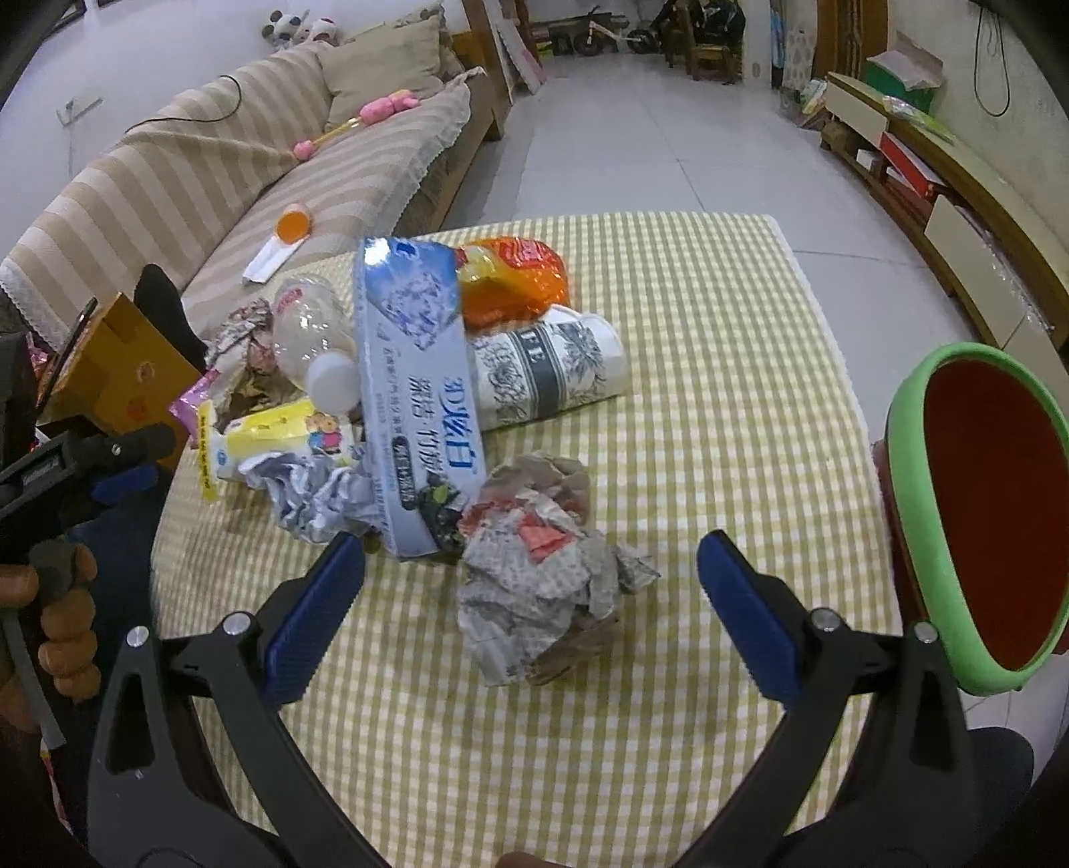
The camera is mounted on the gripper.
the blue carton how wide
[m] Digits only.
0.050

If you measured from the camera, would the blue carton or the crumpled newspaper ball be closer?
crumpled newspaper ball

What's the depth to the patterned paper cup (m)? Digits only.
0.208

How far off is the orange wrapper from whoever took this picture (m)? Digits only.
0.253

